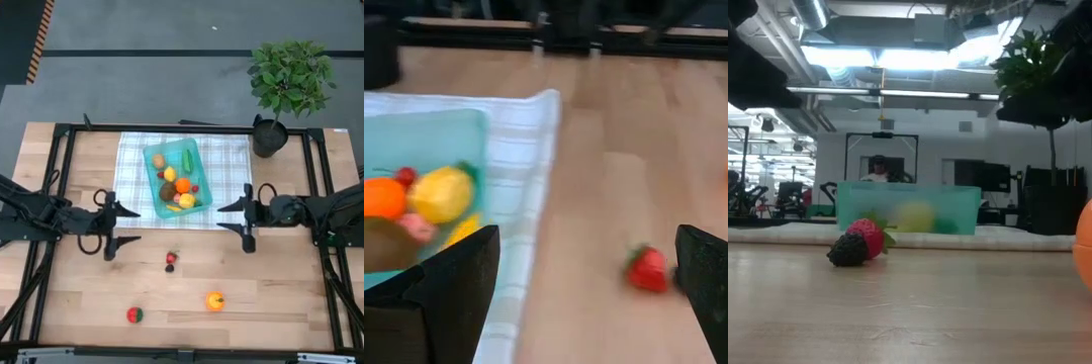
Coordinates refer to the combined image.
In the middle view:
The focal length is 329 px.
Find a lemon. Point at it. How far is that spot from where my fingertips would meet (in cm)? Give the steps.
Where the fingertips would meet: at (587, 242), depth ≈ 11.0 cm
Lemon: at (441, 192), depth ≈ 27.4 cm
Forward = object depth - fingertip depth = 27.4 - 11.0 = 16.4 cm
Right of the fingertips ≈ -10.7 cm
Down from the fingertips ≈ -1.3 cm
Straight-line distance = sqrt(forward^2 + right^2 + down^2) = sqrt(16.4^2 + (-10.7)^2 + (-1.3)^2) = 19.6 cm
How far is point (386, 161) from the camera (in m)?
0.350
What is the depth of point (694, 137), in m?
0.419
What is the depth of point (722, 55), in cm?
59.9
